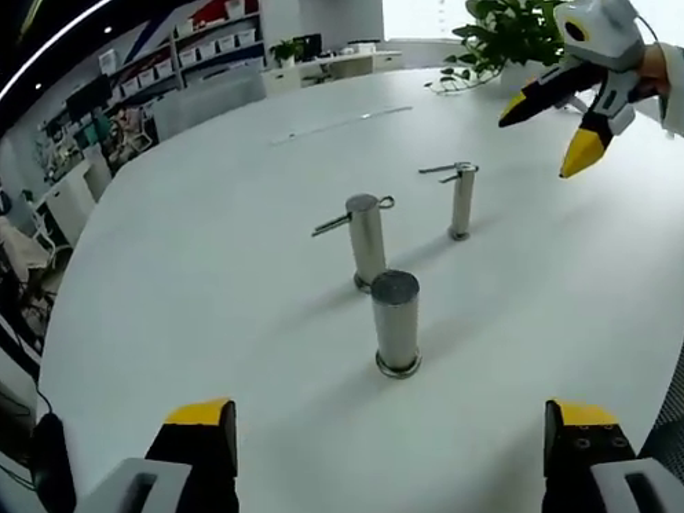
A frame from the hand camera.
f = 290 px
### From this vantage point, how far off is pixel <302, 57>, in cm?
288.2 centimetres

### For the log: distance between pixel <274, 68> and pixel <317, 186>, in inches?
134.2 inches

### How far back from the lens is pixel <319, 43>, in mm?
2937 millimetres

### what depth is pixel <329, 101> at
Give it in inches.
26.9 inches

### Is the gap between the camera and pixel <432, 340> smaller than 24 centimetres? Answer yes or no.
Yes

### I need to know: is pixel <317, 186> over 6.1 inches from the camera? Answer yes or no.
Yes

